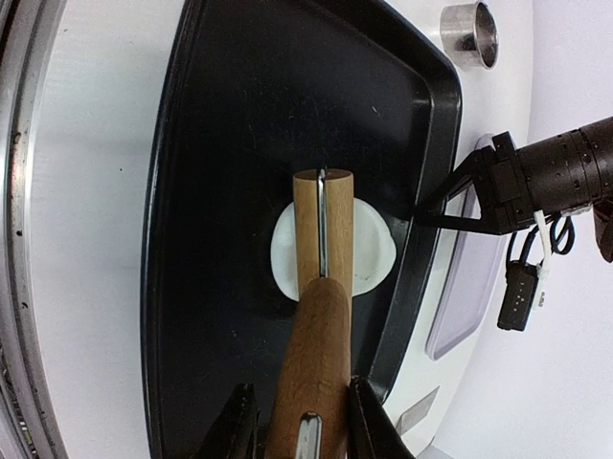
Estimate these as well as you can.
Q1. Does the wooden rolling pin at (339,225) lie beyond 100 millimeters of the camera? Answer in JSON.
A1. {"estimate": true}

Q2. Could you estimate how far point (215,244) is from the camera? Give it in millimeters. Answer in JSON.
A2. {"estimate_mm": 162}

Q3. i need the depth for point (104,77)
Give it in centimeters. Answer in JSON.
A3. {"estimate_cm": 10.8}

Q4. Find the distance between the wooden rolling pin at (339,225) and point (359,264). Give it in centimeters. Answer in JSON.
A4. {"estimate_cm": 4.7}

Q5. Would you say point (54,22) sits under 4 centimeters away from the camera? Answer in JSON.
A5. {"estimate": false}

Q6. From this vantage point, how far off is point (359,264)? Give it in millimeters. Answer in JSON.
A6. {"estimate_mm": 188}

